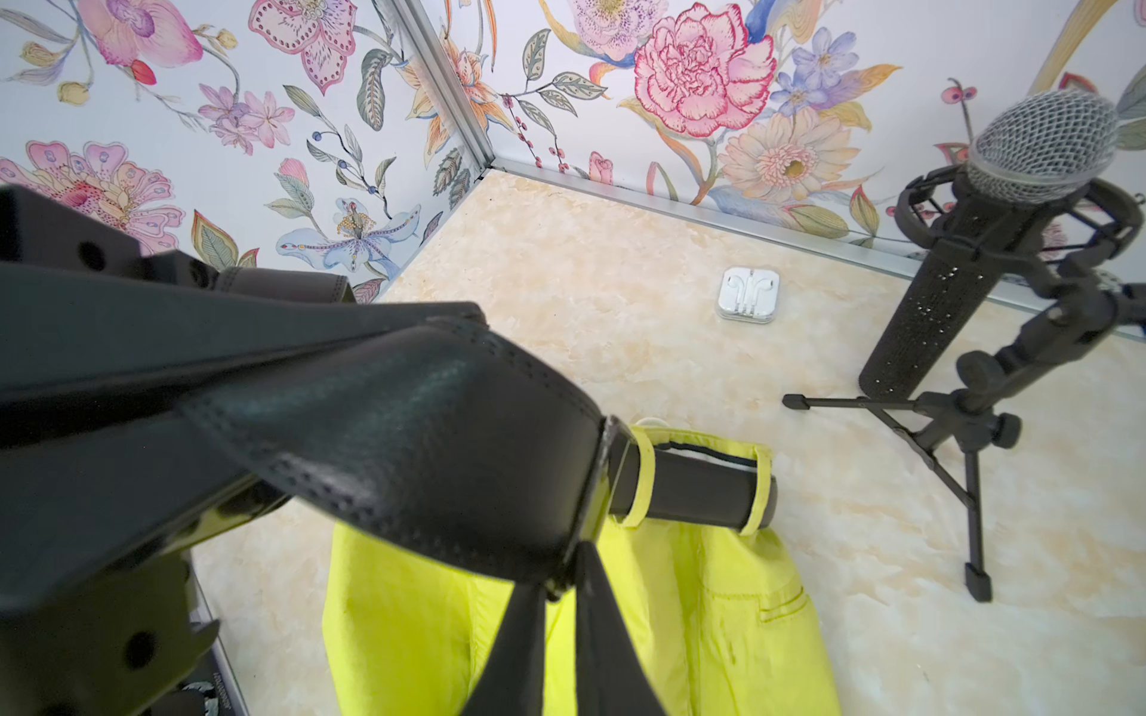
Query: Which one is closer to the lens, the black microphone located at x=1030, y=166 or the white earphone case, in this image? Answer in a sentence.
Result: The black microphone is nearer.
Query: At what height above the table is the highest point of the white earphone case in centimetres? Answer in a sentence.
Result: It reaches 1.8 cm.
